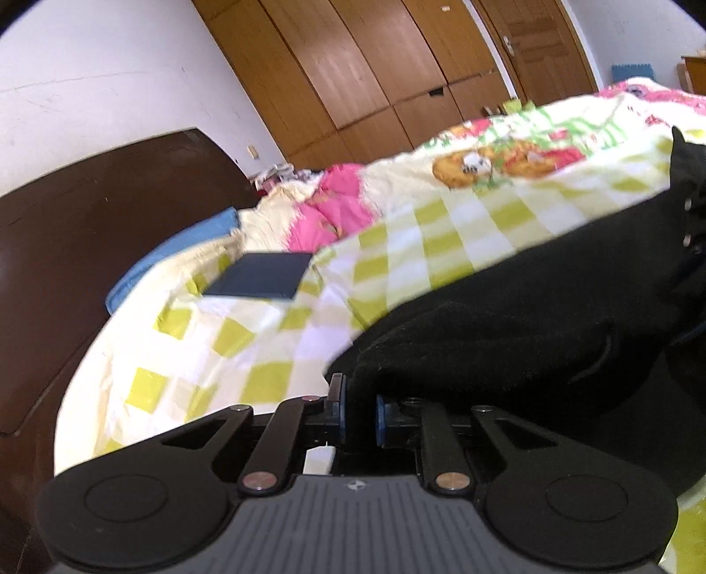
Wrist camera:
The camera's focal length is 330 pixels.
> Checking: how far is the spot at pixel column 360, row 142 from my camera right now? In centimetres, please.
211.6 centimetres
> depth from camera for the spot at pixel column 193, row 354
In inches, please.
15.6 inches
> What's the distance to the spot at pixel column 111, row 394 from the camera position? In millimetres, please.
335 millimetres
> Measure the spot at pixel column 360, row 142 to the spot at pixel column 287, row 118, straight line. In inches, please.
22.3 inches
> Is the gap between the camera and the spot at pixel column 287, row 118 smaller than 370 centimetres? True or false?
True
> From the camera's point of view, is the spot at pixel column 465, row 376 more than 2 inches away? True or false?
True
